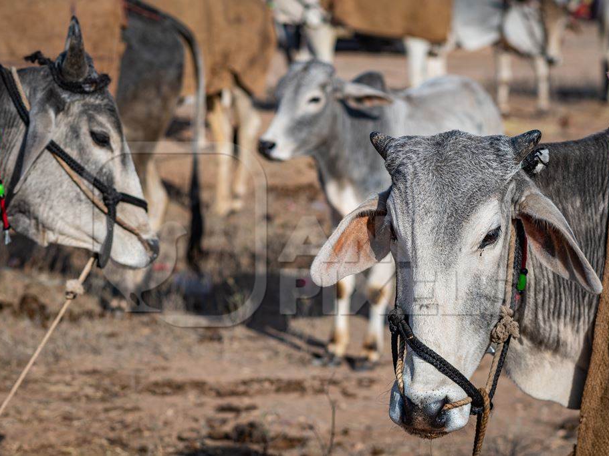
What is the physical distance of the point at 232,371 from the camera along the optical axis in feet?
35.1

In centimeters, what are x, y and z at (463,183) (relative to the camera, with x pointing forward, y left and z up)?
(479, -46, 13)

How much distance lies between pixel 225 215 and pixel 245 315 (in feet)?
14.3

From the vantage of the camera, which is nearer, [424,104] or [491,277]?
[491,277]

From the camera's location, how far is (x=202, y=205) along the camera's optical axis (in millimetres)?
17213

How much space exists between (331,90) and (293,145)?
48cm

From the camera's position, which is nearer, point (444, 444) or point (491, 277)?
point (491, 277)

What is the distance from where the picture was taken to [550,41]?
86.6 ft

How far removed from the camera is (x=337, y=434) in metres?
8.89

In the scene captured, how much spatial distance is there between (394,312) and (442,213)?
343 mm

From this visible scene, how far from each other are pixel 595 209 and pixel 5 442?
4.03 m

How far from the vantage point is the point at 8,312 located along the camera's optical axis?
39.8 ft

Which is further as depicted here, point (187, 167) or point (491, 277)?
point (187, 167)

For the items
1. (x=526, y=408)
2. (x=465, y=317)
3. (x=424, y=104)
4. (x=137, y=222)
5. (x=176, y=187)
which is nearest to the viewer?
(x=465, y=317)

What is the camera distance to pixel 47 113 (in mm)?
6834

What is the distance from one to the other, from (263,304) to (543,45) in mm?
14394

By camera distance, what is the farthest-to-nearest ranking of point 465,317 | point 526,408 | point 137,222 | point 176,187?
point 176,187 → point 526,408 → point 137,222 → point 465,317

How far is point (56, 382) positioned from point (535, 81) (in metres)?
23.1

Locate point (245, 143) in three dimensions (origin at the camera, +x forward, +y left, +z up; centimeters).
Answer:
(1737, 62, 89)

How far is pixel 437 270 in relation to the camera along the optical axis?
465 cm

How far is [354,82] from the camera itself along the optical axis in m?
11.9

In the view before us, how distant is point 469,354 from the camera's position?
482cm

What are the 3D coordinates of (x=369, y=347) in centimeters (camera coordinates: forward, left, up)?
(1093, -43, -79)
